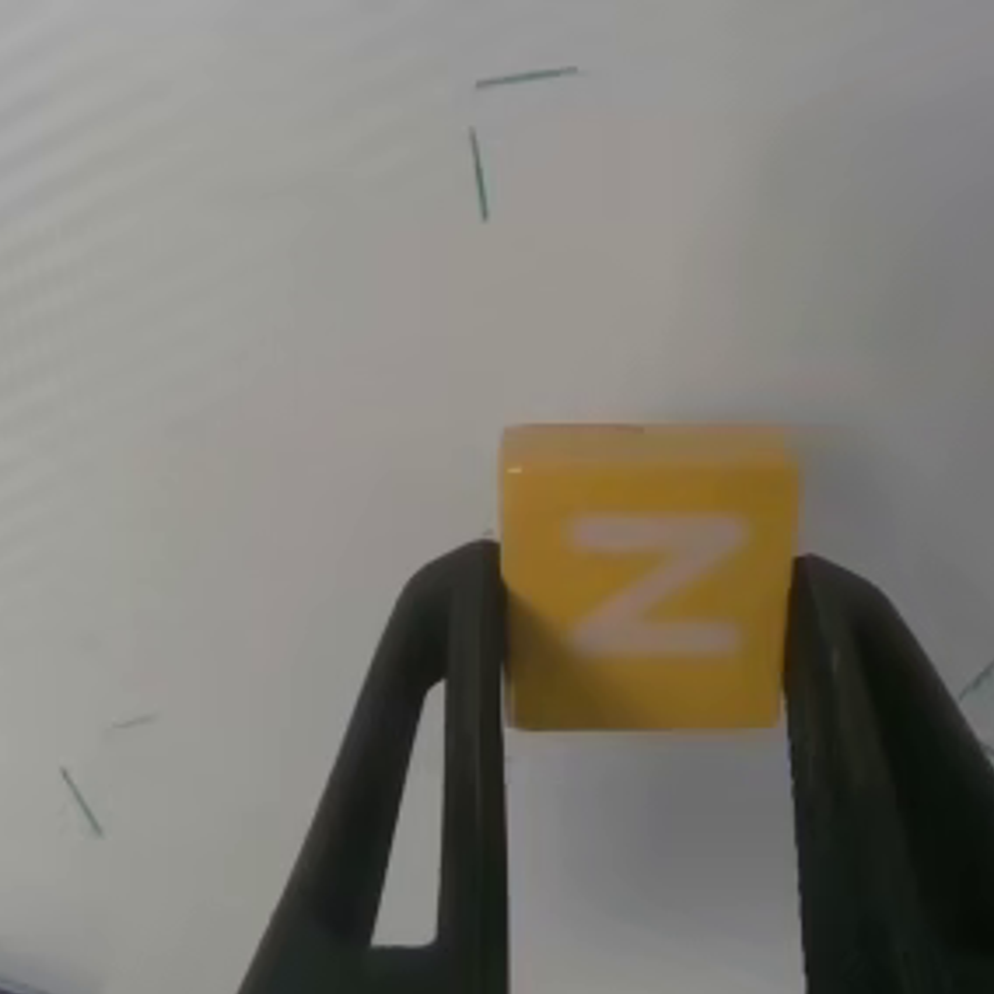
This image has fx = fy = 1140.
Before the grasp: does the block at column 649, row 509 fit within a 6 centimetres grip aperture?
Yes.

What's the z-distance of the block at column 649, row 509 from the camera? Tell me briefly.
I'd estimate 11.7 centimetres.

